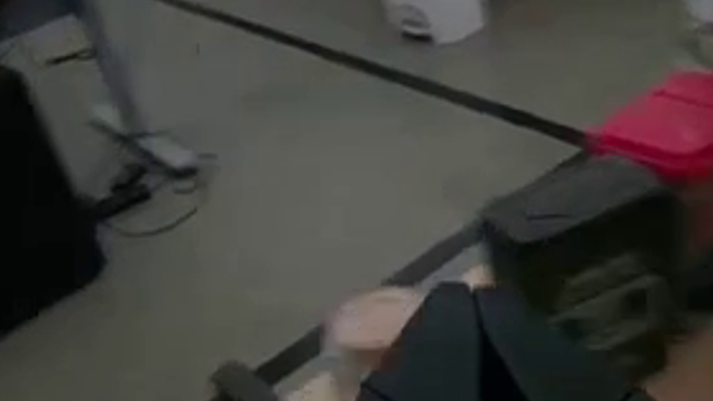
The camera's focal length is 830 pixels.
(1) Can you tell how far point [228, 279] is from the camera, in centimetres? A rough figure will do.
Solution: 200 cm
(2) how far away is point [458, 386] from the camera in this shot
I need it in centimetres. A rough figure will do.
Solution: 8 cm
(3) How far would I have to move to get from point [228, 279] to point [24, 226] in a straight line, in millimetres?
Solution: 477 mm
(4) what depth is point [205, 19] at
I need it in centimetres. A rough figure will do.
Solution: 362 cm
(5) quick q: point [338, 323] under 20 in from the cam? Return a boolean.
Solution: true
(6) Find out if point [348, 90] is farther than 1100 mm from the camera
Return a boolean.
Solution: true
